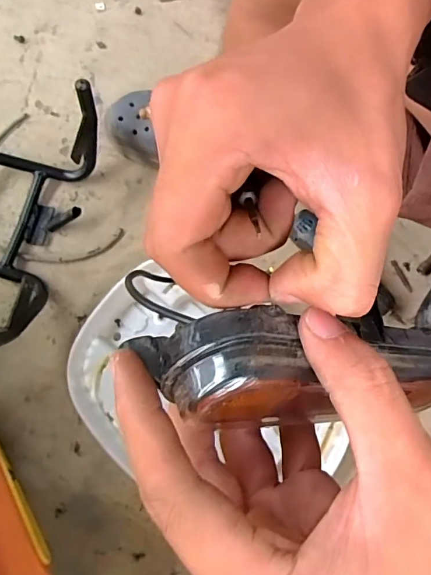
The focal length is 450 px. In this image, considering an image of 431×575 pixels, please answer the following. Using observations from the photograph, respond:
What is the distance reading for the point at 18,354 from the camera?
67.9 cm

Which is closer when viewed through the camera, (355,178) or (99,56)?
(355,178)

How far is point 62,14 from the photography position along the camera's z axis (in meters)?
0.747

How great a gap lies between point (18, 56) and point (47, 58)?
4.7 centimetres

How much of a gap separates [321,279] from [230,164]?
1.71 inches

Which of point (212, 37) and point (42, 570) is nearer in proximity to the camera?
point (42, 570)

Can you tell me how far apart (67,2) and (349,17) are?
30.86 inches

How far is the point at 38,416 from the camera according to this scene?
669 mm

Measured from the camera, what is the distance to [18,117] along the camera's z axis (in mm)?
725

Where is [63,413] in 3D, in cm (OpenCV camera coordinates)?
(-20.3, 16.5, 66.4)

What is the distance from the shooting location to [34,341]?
0.682m

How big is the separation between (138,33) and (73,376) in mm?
545

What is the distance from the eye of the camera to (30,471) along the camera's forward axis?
0.660 m

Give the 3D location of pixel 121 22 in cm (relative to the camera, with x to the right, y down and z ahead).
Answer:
(-15.7, -44.4, 73.1)

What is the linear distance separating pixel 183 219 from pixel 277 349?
54 millimetres

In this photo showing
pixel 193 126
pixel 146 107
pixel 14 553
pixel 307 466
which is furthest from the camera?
pixel 146 107

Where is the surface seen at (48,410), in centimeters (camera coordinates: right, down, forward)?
(-22.4, 16.2, 66.7)

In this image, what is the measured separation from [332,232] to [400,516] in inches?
3.25

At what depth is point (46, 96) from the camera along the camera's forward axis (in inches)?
28.67

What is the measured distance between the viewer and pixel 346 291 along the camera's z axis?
0.437 ft

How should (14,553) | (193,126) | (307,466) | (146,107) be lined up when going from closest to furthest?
(193,126)
(307,466)
(14,553)
(146,107)

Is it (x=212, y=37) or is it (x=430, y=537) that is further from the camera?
(x=212, y=37)

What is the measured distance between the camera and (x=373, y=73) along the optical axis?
0.137 metres
